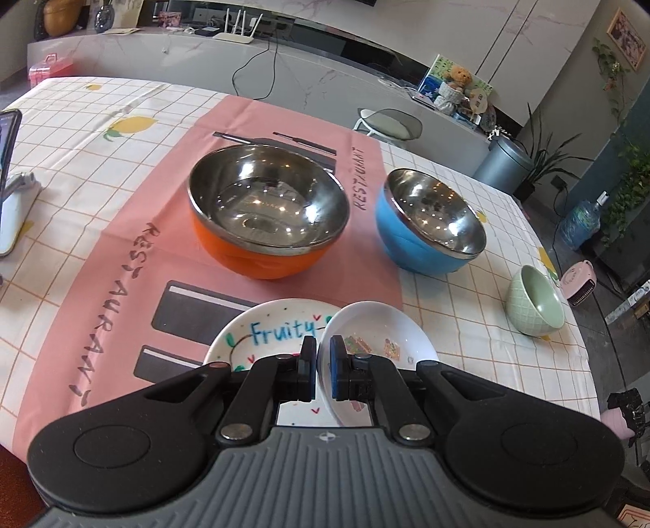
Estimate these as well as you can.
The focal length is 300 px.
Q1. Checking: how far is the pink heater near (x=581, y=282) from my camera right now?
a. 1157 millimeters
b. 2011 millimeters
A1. a

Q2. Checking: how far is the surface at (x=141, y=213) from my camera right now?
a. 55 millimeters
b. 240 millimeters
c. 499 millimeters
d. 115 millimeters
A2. b

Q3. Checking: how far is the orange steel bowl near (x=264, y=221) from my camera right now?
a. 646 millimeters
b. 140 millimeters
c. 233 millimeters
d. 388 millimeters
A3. c

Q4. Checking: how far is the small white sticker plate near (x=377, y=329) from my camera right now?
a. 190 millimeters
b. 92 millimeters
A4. a

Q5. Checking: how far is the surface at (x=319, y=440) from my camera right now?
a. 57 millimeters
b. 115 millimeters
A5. a

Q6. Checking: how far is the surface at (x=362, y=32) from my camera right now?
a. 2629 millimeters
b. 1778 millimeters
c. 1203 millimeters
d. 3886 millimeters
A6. c

